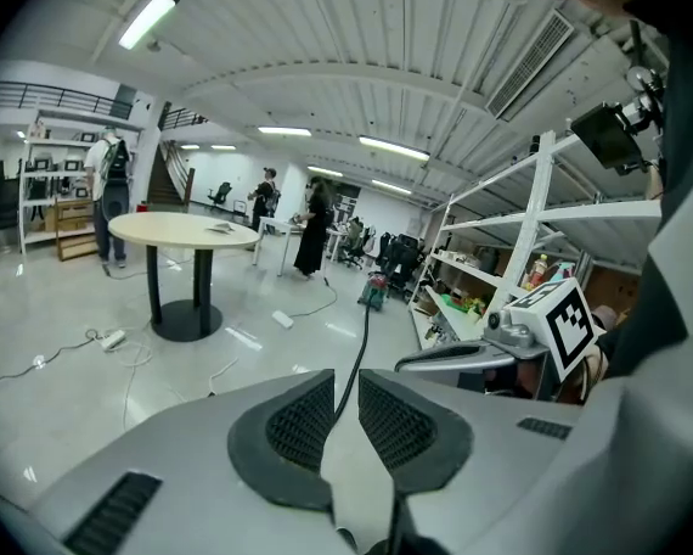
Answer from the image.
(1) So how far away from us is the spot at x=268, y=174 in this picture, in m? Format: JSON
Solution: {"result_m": 3.1}
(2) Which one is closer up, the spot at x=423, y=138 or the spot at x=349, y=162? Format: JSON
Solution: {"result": "spot at x=423, y=138"}
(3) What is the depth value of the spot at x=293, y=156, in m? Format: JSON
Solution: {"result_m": 5.2}
